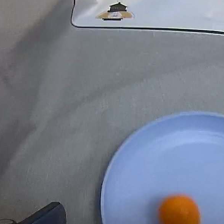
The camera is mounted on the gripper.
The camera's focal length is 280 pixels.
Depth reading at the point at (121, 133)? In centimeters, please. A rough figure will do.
31 cm
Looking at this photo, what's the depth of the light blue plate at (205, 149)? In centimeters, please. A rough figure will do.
28 cm
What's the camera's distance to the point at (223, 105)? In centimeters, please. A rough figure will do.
33 cm
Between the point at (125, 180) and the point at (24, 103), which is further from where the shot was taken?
the point at (24, 103)
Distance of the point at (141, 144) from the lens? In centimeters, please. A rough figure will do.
28 cm
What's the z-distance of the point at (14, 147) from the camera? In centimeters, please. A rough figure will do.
28 cm
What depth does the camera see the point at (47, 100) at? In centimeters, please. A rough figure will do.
34 cm
